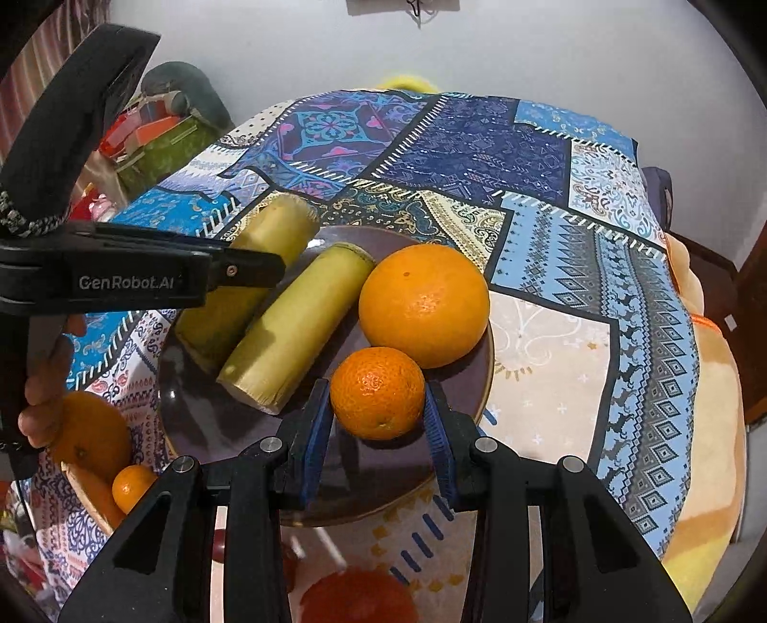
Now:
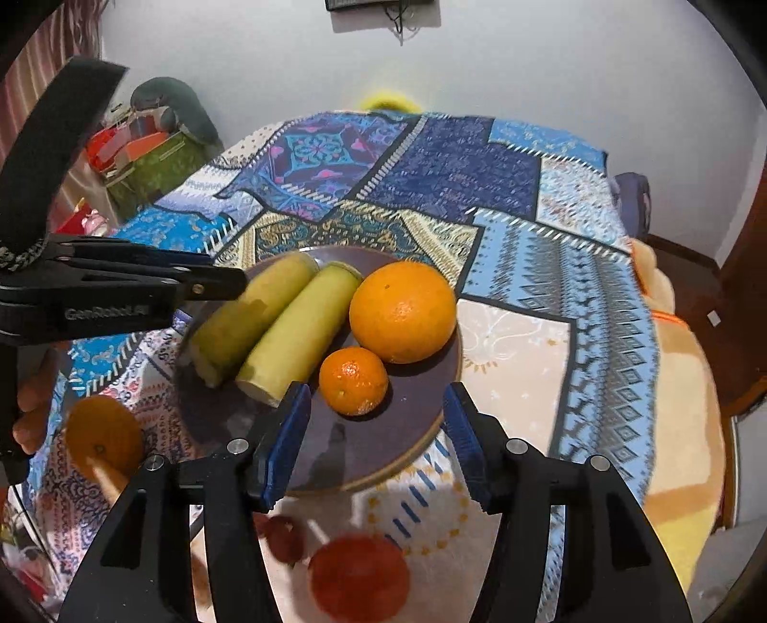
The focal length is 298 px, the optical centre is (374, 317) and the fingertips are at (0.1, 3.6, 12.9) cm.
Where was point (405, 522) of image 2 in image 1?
[415, 554]
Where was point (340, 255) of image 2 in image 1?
[350, 236]
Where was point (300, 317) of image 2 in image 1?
[299, 305]
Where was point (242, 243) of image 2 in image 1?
[245, 224]
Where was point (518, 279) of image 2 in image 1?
[552, 271]
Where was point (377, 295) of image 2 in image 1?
[395, 283]
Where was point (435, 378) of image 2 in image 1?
[460, 385]
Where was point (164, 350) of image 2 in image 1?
[153, 341]
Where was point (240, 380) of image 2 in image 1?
[224, 378]
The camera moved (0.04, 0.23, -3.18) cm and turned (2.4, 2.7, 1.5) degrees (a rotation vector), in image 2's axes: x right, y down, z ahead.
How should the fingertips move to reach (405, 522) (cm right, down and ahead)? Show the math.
In image 1: (415, 554)
Lens distortion: too large to triangulate
Estimated depth ≈ 12.8 cm
Right of the camera ≈ 1.6 cm
Down from the camera ≈ 10.7 cm
From the fingertips = (right, down, depth) - fingertips = (1.6, 10.7, 12.8) - (0.1, 3.6, 12.9) = (1.5, 7.1, -0.1) cm
Is that point where the fingertips would close? no
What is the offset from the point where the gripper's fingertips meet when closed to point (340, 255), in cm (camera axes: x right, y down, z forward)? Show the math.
In image 1: (350, 236)
Lens distortion: small
With the camera's turn undone = (350, 236) rotated by (-2.4, -2.7, -1.5) degrees = (334, 250)
Disparity in x = 334 - 340 = -6 px, too small to triangulate
Estimated depth ≈ 24.2 cm
Right of the camera ≈ -2.9 cm
Down from the camera ≈ -5.1 cm
From the fingertips = (right, down, depth) - fingertips = (-2.9, -5.1, 24.2) - (0.1, 3.6, 12.9) = (-3.0, -8.7, 11.3) cm
Is that point where the fingertips would close? no
